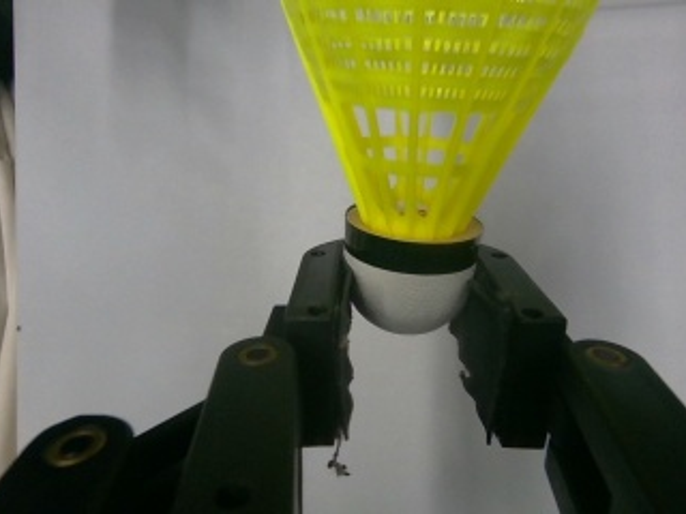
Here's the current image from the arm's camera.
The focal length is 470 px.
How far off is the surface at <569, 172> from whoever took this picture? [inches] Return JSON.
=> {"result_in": 9.3}
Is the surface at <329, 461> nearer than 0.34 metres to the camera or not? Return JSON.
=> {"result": true}
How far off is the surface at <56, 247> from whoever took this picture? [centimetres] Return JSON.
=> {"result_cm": 24.5}
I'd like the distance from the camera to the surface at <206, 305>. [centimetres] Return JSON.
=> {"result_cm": 24.0}
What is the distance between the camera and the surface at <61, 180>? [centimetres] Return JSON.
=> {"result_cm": 24.6}
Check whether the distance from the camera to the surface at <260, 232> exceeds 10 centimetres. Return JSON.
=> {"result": true}
